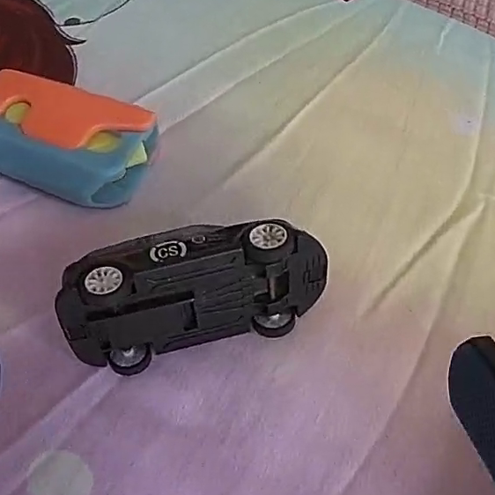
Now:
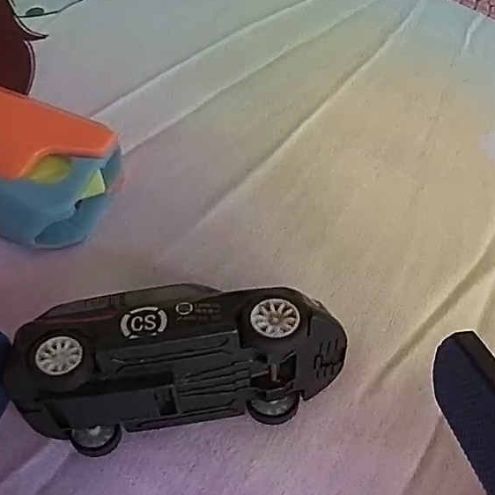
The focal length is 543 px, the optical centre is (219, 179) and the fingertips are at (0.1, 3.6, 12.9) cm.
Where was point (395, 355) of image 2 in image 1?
[388, 285]
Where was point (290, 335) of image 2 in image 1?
[278, 247]
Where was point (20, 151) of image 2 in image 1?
[77, 128]
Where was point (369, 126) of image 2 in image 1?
[358, 109]
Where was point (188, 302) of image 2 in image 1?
[202, 234]
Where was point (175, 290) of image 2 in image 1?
[194, 229]
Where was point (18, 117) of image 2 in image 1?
[71, 102]
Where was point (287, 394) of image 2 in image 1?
[284, 308]
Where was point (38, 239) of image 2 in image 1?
[93, 198]
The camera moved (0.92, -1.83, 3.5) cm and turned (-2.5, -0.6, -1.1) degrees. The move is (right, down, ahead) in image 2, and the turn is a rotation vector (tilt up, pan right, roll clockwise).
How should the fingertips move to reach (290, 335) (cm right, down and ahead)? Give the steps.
In image 1: (278, 247)
Lens distortion: small
Corrected for the turn = (278, 247) rotated by (2.5, 0.6, 1.1) degrees = (282, 224)
Shift in y = 224 - 335 = -111 px
Pixels from centre = 224 - 179 = 45 px
Depth = (focal length × move down - pixels from centre × move ahead) / shift = (543 × (-1.83) - 45 × 3.5) / (-111) = (-993.69 - 157.5) / (-111) = -1151.19 / (-111) = 10.4 cm
Right of the camera = (x - centre x) × depth / focal length = (290 - 219) × 10.4 / 543 = 1.4 cm
Down from the camera = (y - centre y) × depth / focal length = (335 - 179) × 10.4 / 543 = 3.0 cm
From the fingertips = (right, down, depth) - fingertips = (1.4, 3.0, 10.4) - (0.1, 3.6, 12.9) = (1.3, -0.6, -2.5) cm
Is that point where the fingertips would close? maybe
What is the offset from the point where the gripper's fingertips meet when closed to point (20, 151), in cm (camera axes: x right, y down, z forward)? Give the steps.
In image 1: (77, 128)
Lens distortion: small
Corrected for the turn = (77, 128) rotated by (2.5, 0.6, 1.1) degrees = (84, 101)
Shift in x = 84 - 20 = 64 px
Pixels from centre = 84 - 219 = -135 px
Depth = (focal length × move right - pixels from centre × move ahead) / shift = (543 × 0.92 - (-135) × 3.5) / 64 = (499.56 - (-472.5)) / 64 = 972.06 / 64 = 15.2 cm
Right of the camera ≈ -5.8 cm
Down from the camera ≈ -0.8 cm
From the fingertips = (right, down, depth) - fingertips = (-5.8, -0.8, 15.2) - (0.1, 3.6, 12.9) = (-5.9, -4.4, 2.3) cm
Is that point where the fingertips would close? no
